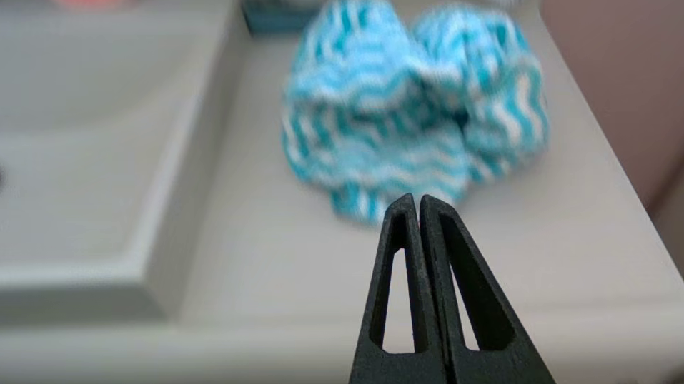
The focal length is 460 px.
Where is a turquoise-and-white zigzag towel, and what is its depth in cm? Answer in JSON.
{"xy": [413, 118], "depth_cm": 37.5}
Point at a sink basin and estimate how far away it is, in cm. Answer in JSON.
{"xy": [80, 96], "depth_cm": 50.2}
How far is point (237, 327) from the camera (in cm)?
34.3
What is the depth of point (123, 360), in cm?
33.8
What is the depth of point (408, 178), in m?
0.37
